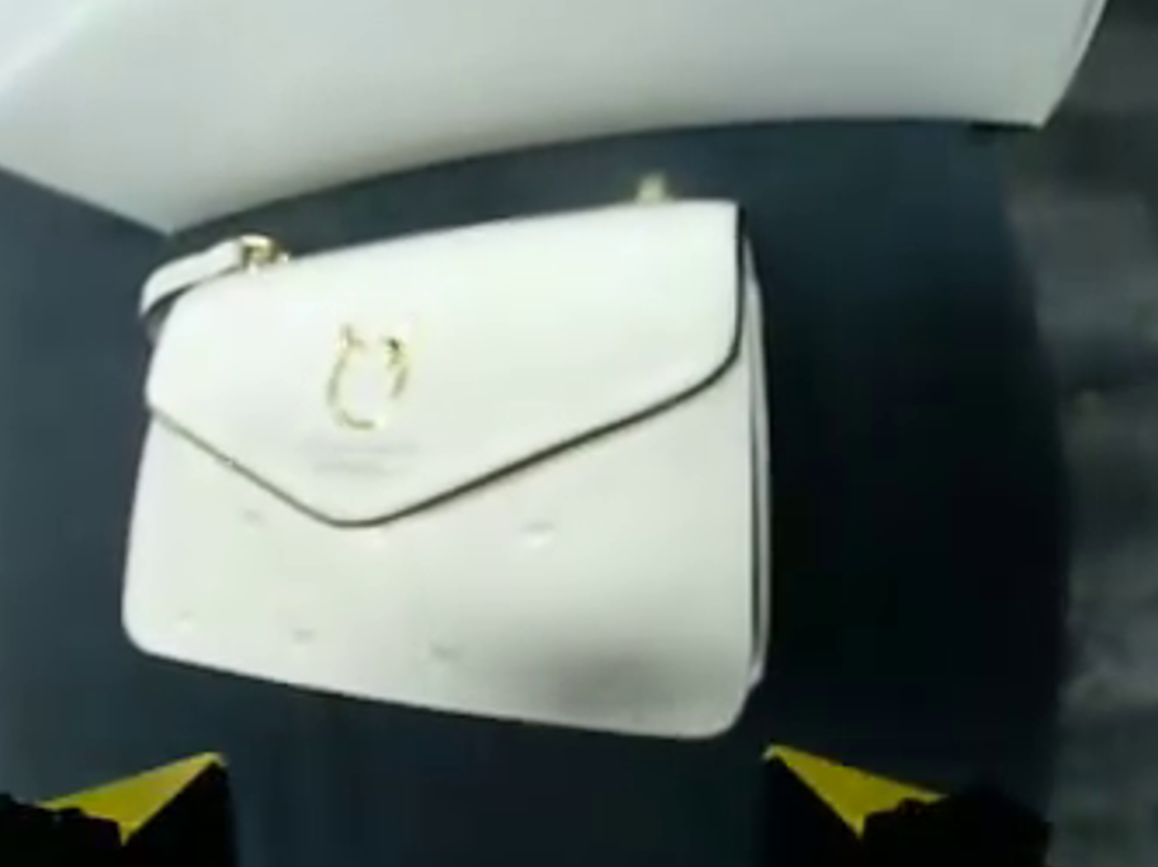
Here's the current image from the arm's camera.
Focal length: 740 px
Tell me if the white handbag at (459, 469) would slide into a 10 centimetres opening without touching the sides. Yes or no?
no
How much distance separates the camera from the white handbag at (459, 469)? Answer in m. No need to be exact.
0.18
